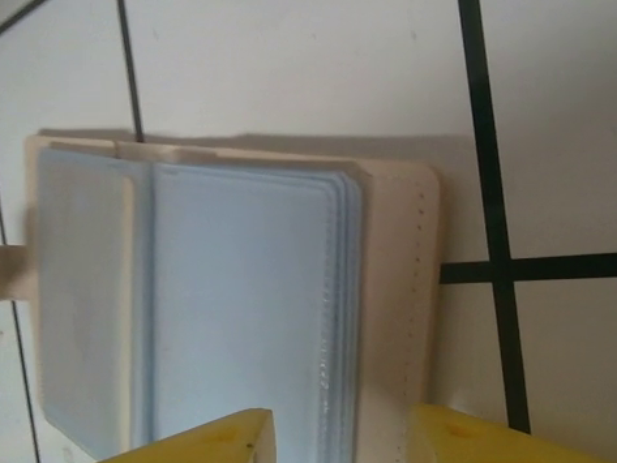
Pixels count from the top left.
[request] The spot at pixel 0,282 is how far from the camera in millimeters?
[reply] 189
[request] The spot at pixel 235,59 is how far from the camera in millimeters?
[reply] 125
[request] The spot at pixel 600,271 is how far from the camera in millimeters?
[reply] 81
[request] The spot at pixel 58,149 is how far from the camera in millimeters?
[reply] 172
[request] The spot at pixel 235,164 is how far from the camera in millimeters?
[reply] 124
